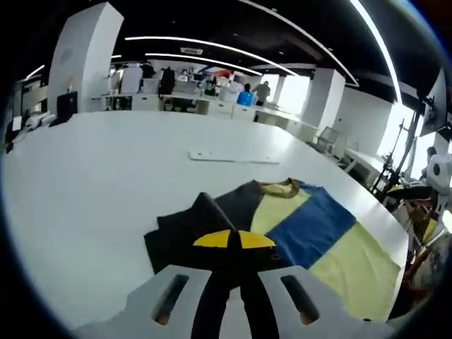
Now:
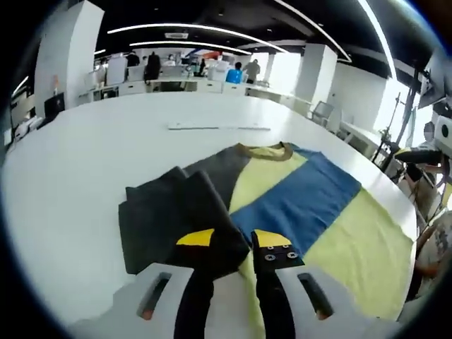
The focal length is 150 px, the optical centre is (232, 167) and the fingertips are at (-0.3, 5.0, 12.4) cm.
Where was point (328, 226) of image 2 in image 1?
[322, 254]
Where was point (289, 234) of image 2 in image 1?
[292, 260]
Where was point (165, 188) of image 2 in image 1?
[195, 219]
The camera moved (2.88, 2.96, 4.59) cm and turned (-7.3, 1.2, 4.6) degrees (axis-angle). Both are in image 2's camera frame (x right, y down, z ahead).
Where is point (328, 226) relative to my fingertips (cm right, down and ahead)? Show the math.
Match in image 1: (322, 254)
Lens distortion: too large to triangulate
Depth: about 16.0 cm
Right of the camera: about 12.8 cm
Down from the camera: about 7.8 cm
Offset = (right, down, depth) - fingertips = (12.8, 7.8, 16.0) - (-0.3, 5.0, 12.4) = (13.1, 2.8, 3.6) cm
If I closed now, would that point be between the fingertips? no
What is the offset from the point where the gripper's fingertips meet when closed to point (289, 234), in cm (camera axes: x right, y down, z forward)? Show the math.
Match in image 1: (292, 260)
Lens distortion: too large to triangulate
Depth: about 14.2 cm
Right of the camera: about 6.2 cm
Down from the camera: about 7.2 cm
Offset = (right, down, depth) - fingertips = (6.2, 7.2, 14.2) - (-0.3, 5.0, 12.4) = (6.5, 2.2, 1.8) cm
If I closed now, would that point be between the fingertips? no
